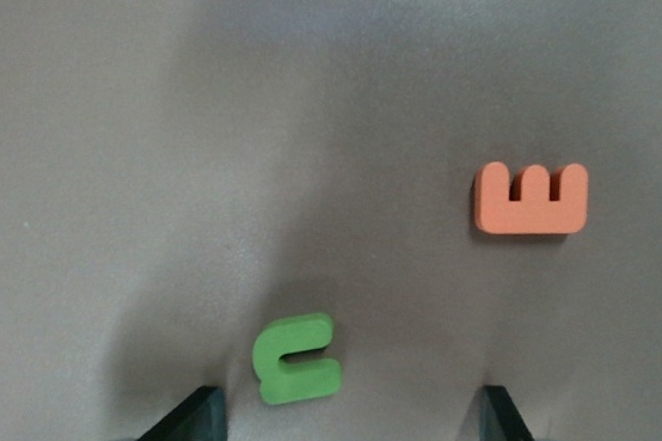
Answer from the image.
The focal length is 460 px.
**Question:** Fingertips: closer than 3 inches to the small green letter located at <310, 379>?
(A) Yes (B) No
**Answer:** (A) Yes

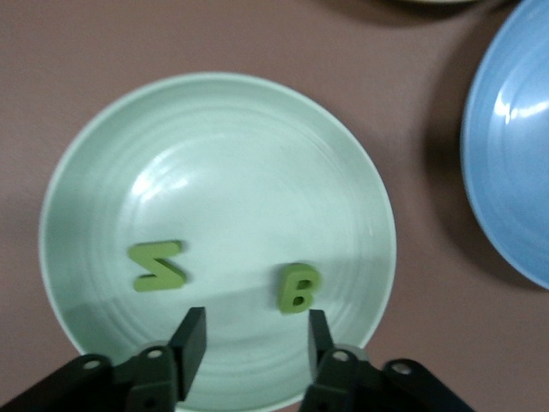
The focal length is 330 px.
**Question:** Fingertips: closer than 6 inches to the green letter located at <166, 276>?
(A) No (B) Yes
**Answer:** (B) Yes

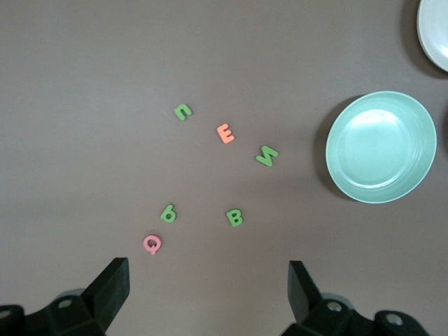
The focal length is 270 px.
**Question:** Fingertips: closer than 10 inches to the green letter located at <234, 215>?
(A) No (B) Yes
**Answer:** (A) No

